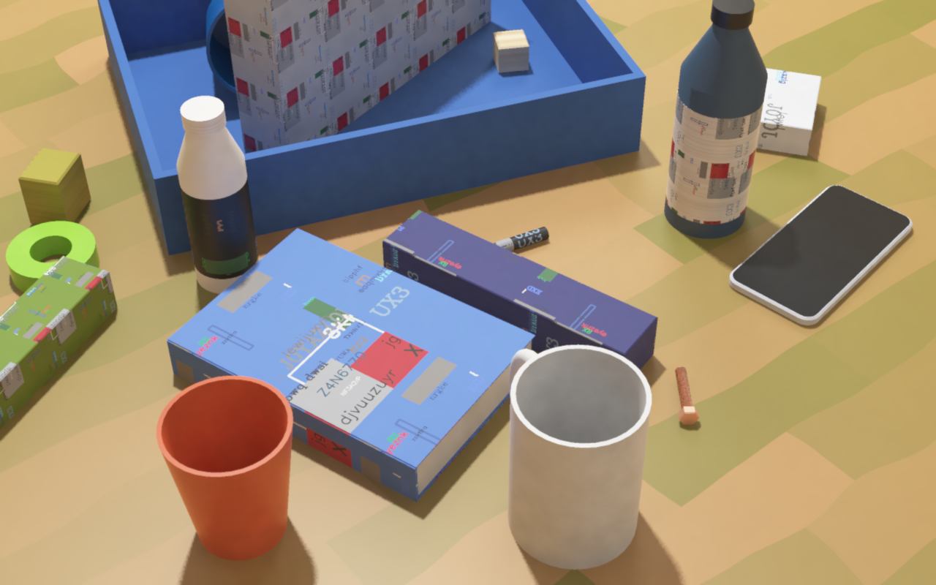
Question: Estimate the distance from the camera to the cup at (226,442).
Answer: The depth is 0.897 m.

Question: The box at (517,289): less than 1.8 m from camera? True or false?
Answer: true

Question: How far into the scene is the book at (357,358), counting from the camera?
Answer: About 0.968 m from the camera.

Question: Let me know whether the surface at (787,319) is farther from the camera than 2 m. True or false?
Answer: false

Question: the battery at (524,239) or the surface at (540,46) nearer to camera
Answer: Should be the battery at (524,239).

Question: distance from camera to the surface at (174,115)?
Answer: Roughly 1.233 m from the viewpoint.

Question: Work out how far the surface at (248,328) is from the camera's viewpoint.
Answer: Its depth is about 0.991 m.

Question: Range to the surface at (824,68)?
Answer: Approximately 1.288 m.

